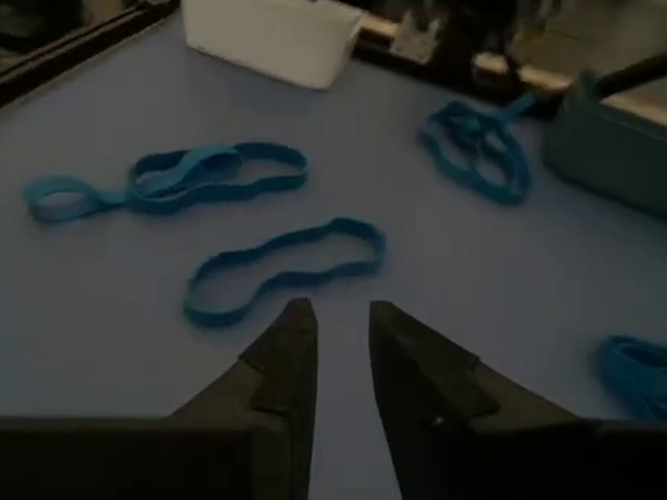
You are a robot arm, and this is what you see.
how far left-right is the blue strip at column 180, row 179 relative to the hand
Left by 10.2 cm.
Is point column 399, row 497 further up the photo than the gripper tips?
No.
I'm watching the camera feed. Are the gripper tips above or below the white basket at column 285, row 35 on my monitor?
Below.
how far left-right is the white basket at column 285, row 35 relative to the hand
Left by 2.9 cm.
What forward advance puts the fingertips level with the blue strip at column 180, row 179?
About 24.8 cm.
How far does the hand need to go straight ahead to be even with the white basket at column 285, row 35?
About 41.3 cm.
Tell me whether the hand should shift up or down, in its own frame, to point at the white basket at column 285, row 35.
Up.
